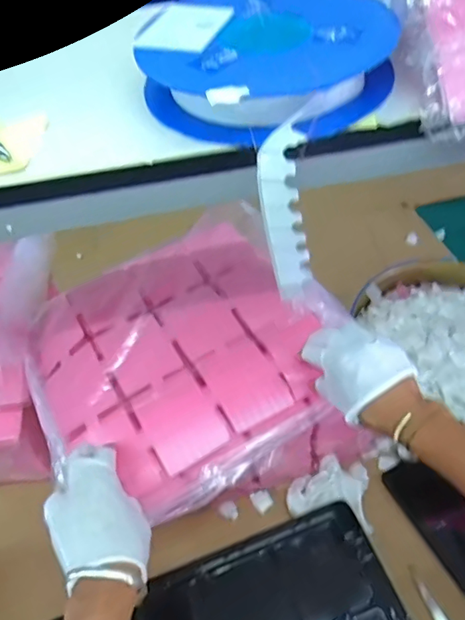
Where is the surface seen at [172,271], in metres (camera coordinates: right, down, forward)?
(-0.078, -0.050, 0.690)

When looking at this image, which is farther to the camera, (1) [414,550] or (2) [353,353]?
(1) [414,550]

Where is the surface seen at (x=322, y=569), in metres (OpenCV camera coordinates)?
(0.099, 0.287, 0.579)

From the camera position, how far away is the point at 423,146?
38.8cm

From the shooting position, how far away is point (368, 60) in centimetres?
38.5

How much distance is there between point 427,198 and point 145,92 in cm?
71.3

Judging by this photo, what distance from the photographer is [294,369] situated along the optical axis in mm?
597

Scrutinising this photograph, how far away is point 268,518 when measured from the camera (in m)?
0.672

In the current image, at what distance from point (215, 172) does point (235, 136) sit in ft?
0.098

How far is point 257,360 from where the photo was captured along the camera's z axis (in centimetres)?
59.5

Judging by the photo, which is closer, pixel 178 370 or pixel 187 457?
pixel 187 457

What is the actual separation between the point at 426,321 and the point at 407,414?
13.63 inches

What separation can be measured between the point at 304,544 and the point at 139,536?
220mm

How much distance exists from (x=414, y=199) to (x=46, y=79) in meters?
0.753

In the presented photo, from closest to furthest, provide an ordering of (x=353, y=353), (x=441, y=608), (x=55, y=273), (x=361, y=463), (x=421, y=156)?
(x=421, y=156), (x=353, y=353), (x=441, y=608), (x=361, y=463), (x=55, y=273)

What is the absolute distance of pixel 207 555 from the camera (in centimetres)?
65.3

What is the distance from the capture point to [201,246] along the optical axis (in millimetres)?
705

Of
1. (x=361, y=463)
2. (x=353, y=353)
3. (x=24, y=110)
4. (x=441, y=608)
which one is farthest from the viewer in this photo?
(x=361, y=463)

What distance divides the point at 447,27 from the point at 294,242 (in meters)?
0.182

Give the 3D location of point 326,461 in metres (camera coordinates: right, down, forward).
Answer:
(0.120, 0.193, 0.668)

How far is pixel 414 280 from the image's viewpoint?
85.8cm

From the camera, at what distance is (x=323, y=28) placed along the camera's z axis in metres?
0.415

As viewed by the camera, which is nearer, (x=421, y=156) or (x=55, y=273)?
(x=421, y=156)
